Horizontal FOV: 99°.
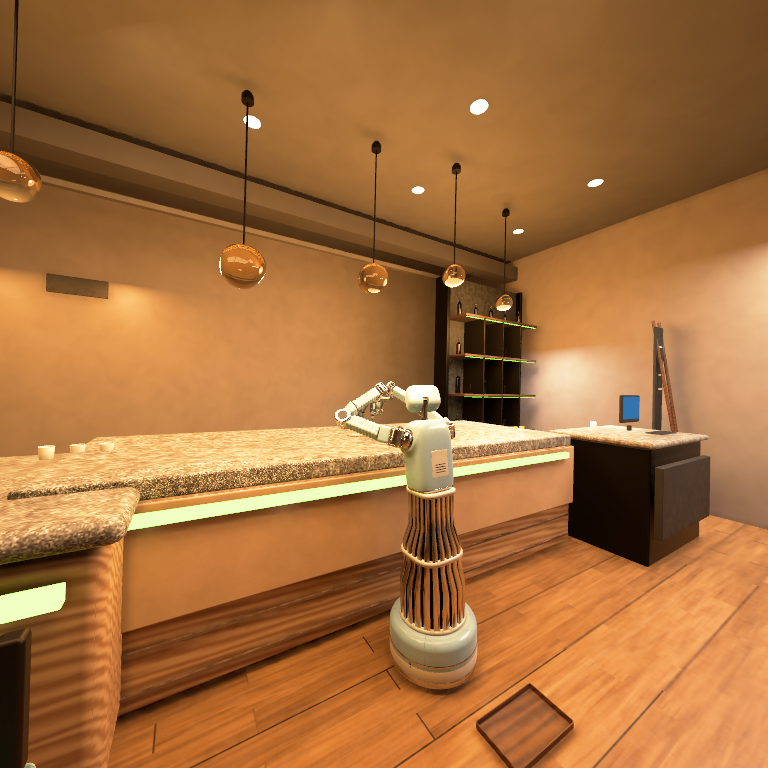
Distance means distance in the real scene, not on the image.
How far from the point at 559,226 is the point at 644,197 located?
105.0cm

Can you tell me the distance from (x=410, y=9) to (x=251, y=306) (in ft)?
13.47

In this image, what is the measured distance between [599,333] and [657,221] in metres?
1.62

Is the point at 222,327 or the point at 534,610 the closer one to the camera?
the point at 534,610

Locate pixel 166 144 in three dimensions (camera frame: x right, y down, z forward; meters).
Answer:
(-2.324, -2.560, 3.513)

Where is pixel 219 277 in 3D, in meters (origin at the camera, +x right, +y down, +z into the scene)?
(-2.552, -1.652, 5.101)

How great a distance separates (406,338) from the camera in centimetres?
694.0

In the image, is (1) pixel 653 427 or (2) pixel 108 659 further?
(1) pixel 653 427

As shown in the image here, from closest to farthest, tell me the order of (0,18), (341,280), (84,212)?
(0,18) < (84,212) < (341,280)

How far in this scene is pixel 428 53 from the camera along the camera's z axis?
2491 millimetres

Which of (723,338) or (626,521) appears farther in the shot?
(723,338)

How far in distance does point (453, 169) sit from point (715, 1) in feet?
6.62

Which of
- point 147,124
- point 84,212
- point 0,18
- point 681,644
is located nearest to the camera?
point 681,644

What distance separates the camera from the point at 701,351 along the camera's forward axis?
409.9 centimetres

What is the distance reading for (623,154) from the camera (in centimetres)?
350.3

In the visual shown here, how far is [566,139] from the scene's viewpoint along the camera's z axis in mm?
3312

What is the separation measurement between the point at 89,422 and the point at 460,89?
5635mm

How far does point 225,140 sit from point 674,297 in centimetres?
573.8

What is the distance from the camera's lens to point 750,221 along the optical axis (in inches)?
148.33

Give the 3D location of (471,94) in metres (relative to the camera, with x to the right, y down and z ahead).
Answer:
(0.753, -2.492, 2.830)

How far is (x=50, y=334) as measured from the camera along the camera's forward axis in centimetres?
412.1

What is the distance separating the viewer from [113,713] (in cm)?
124.6

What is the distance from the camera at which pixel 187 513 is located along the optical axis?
56.72 inches
